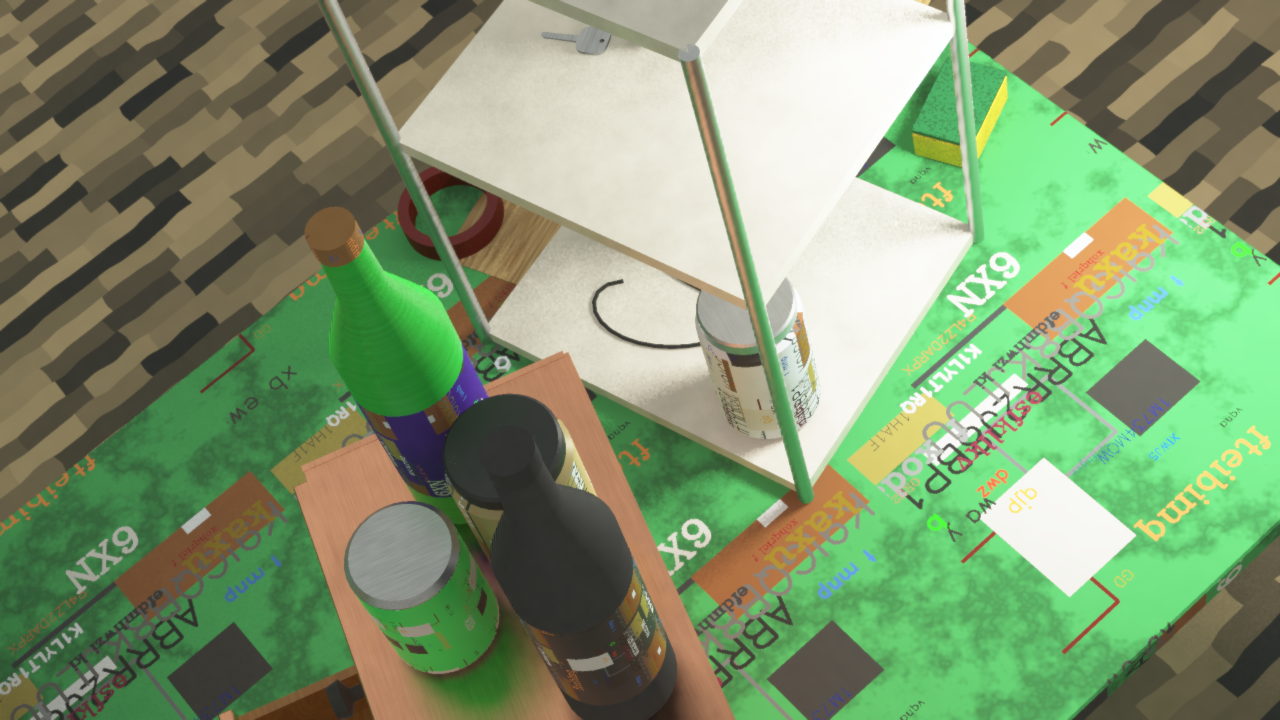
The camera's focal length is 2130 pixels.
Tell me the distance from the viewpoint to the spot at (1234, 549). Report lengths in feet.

It's 5.6 feet away.

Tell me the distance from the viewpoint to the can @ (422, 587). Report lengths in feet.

It's 4.3 feet away.

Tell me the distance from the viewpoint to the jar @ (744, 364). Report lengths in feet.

It's 5.6 feet away.

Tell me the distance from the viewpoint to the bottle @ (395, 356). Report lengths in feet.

It's 4.2 feet away.

